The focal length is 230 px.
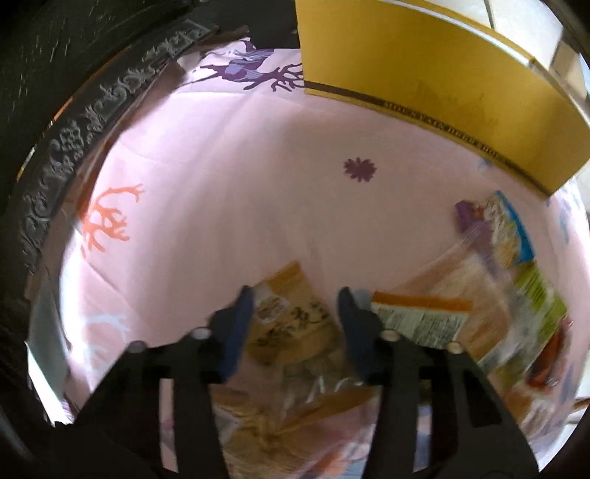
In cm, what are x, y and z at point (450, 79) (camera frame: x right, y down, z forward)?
(13.1, -13.1, 12.2)

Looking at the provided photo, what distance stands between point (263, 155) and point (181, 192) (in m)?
0.081

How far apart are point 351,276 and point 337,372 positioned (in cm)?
6.3

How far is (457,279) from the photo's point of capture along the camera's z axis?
5.18 inches

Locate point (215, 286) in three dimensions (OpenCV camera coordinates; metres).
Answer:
(-0.055, 0.036, 0.149)

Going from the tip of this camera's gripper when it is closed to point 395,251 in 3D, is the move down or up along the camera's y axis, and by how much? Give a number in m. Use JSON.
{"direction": "up", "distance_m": 0.023}

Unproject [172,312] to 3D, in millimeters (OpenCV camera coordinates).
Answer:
(-90, 58, 143)

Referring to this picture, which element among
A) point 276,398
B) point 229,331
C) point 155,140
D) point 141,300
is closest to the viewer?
point 229,331

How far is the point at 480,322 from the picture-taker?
11.6 cm

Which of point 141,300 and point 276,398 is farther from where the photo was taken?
point 141,300

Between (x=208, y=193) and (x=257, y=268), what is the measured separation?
79mm

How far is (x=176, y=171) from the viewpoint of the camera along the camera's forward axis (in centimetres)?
19.5

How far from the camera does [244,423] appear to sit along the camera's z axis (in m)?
0.088

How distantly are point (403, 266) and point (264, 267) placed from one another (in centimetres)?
9.5

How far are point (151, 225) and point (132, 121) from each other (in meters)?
0.184

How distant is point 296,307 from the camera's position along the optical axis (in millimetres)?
120

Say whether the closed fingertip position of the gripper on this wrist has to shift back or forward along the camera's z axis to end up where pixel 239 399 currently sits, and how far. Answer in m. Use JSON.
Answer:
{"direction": "back", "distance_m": 0.022}

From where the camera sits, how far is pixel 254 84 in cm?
23.9

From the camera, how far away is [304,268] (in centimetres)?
14.8

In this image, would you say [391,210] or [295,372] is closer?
[295,372]

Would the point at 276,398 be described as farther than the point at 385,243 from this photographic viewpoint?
No

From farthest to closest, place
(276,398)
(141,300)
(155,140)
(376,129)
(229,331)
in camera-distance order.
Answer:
(155,140) → (376,129) → (141,300) → (276,398) → (229,331)

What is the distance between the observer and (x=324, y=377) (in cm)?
11.5

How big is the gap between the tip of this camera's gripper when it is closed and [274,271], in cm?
2.5

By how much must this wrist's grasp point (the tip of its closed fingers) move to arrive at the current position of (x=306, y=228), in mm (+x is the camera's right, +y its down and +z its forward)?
(9, -39, 29)

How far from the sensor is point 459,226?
0.147 m

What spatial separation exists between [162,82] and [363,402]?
0.479 metres
